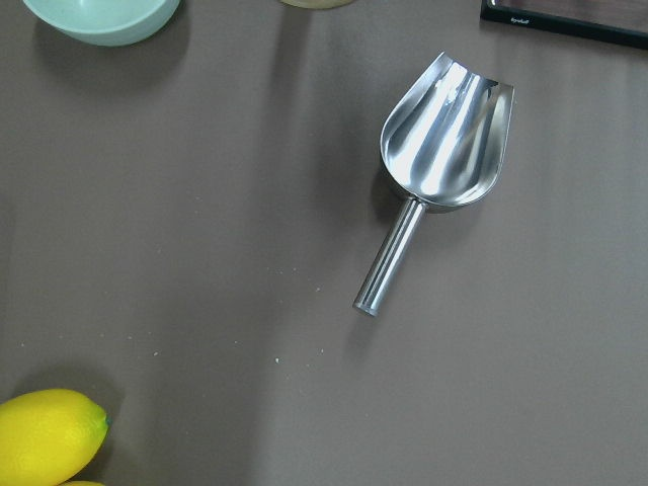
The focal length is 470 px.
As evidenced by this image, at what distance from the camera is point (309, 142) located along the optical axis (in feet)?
1.32

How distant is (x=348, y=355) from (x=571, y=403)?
183mm

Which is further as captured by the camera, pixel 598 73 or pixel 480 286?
pixel 598 73

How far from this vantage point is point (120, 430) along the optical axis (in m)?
0.37

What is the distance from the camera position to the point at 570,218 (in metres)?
0.40

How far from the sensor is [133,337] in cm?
37.6

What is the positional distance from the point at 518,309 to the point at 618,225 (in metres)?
0.11

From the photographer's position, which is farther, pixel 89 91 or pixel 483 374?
pixel 89 91

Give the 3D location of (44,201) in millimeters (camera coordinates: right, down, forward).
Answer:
(-234, -33, 389)

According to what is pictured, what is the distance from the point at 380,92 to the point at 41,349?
352mm

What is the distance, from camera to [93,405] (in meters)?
0.34

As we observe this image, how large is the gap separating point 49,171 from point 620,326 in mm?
493

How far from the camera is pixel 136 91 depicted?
1.327 ft

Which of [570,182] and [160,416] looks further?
[570,182]

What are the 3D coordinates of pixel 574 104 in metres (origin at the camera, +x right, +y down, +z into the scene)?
(0.220, -0.120, 0.412)

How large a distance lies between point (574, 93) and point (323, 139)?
22.6 centimetres

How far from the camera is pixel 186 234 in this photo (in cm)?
38.8

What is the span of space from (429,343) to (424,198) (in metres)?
0.12

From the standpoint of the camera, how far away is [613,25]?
41.0 centimetres

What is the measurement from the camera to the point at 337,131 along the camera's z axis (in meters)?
0.40

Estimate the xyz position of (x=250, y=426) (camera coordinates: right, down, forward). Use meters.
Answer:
(-0.059, 0.146, 0.368)
